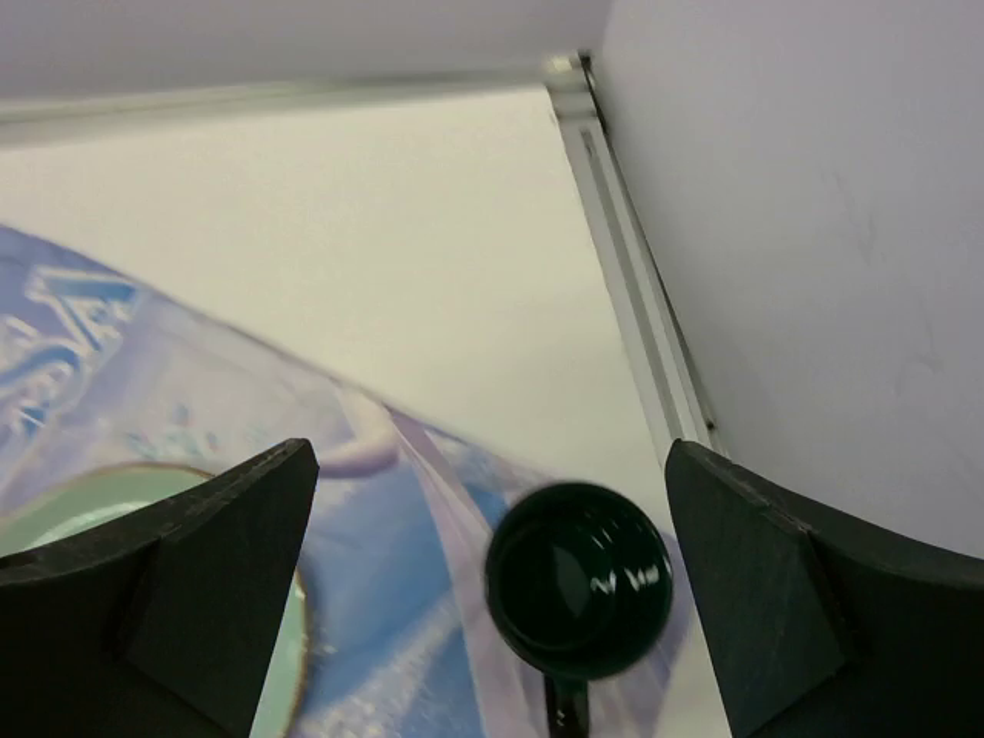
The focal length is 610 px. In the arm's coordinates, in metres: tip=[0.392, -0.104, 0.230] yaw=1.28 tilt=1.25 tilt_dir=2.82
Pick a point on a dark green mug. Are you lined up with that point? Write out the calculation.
Dark green mug: at (578, 577)
Where the gripper would land if lowered straight down: (467, 550)
Gap right in the picture ≈ 0.063 m
Gap up in the picture ≈ -0.017 m
Picture right, in the arm's axes = (cos(yaw), sin(yaw)) = (cos(1.28), sin(1.28)) = (0.287, 0.958)
Picture up, in the arm's axes = (-sin(yaw), cos(yaw)) = (-0.958, 0.287)
Move = gap right * picture right + gap up * picture up = 0.063 * (0.287, 0.958) + (-0.017) * (-0.958, 0.287) = (0.034, 0.055) m
Goal = tip + move = (0.392, -0.104) + (0.034, 0.055) = (0.426, -0.049) m
Distance to move = sqrt(0.034^2 + 0.055^2) = 0.065 m
Lined up (within 0.02 m)? 0.065 >= 0.02, so no
